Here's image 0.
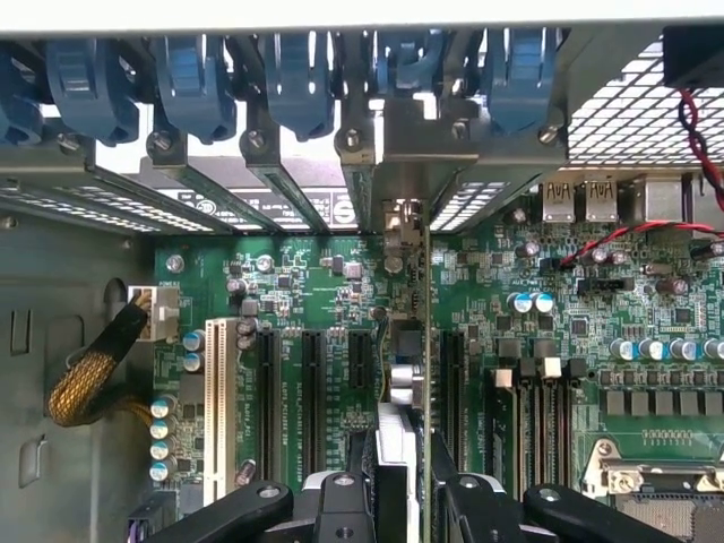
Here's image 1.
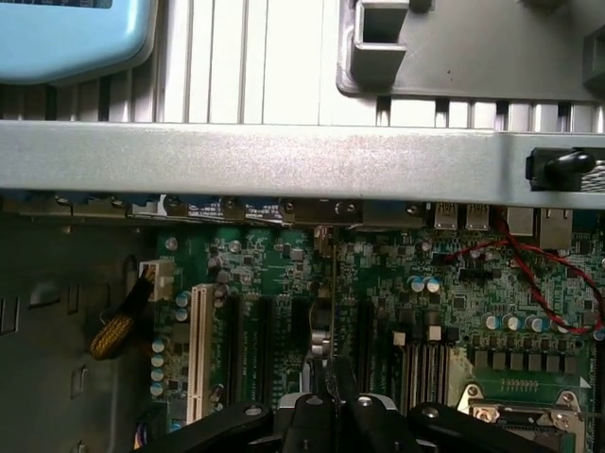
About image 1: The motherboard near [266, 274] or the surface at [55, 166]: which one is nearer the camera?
The surface at [55, 166].
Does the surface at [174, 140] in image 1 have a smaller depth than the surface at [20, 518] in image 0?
Yes.
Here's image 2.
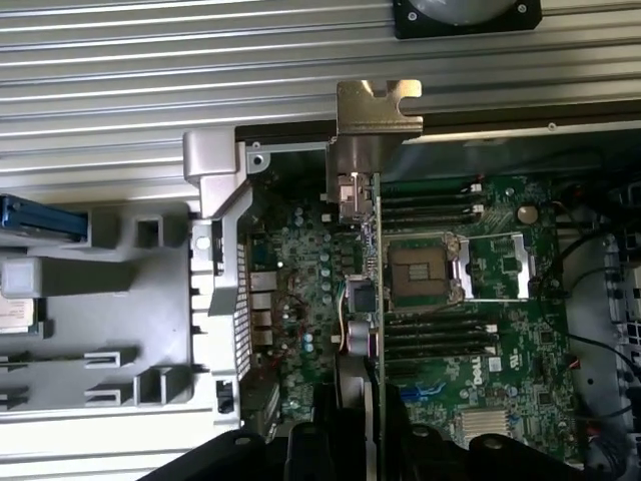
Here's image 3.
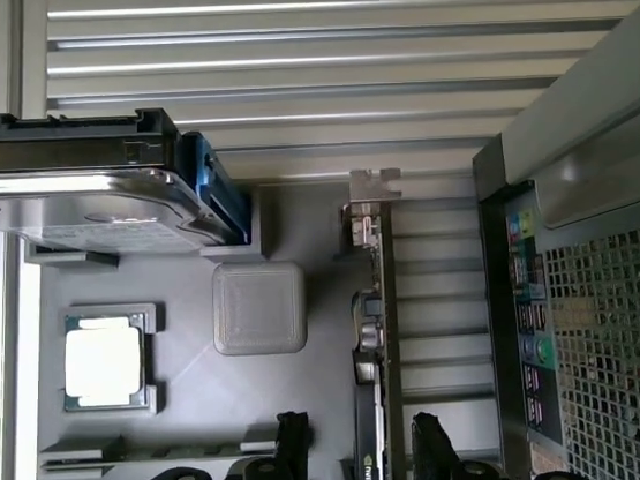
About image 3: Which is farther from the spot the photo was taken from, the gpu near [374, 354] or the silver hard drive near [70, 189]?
The gpu.
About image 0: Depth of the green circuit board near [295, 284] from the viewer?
20.4 centimetres.
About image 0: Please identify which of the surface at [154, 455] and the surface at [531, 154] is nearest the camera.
The surface at [531, 154].
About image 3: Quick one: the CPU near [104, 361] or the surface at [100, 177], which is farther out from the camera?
The CPU near [104, 361].
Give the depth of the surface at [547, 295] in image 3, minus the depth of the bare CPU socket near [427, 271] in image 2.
-15.9 centimetres.
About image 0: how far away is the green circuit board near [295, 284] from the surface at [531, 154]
13.2 centimetres.
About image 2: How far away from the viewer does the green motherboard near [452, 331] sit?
38.1 centimetres.
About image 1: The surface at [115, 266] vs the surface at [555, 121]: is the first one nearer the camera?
Yes.
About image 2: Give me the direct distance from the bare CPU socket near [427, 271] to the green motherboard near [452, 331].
6.2 centimetres.
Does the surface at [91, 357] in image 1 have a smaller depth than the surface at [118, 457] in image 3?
Yes.
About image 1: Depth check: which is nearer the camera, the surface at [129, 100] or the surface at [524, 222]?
The surface at [524, 222].
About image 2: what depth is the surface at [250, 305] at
36.3 centimetres.
